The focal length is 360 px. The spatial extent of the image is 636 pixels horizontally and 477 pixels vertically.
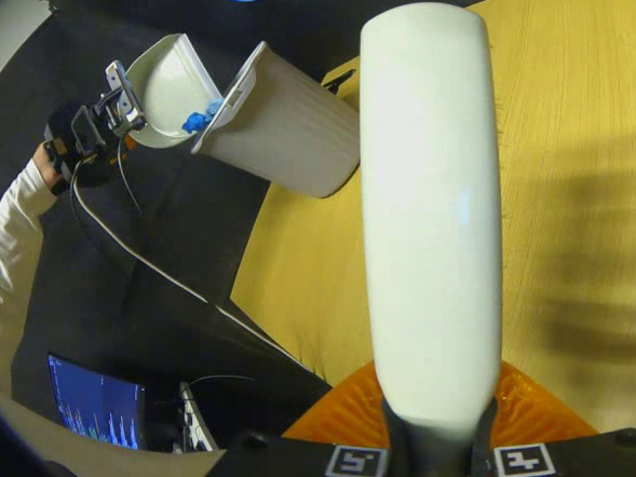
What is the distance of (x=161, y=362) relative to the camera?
93.6cm

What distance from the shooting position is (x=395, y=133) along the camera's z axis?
0.277 feet

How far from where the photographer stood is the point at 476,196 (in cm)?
8.0

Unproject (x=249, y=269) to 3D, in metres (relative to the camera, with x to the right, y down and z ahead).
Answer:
(-0.163, 0.081, 0.806)

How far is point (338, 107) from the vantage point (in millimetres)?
525

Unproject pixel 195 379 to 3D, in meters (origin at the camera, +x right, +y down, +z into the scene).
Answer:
(-0.423, 0.496, 0.982)

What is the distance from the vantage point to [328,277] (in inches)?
20.05

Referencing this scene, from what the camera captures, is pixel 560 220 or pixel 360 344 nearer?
pixel 560 220

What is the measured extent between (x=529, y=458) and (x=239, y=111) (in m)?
0.495

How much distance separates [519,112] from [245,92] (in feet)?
1.160

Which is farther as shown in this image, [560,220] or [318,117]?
[318,117]

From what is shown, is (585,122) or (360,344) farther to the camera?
(360,344)

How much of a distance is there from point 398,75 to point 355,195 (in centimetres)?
45.4

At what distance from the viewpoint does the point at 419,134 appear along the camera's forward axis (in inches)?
3.20

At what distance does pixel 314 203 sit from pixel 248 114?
0.790ft

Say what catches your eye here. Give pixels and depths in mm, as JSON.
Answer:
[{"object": "broom", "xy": [432, 210], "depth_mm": 82}]

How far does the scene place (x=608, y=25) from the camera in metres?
0.231

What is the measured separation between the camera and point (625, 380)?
152 millimetres
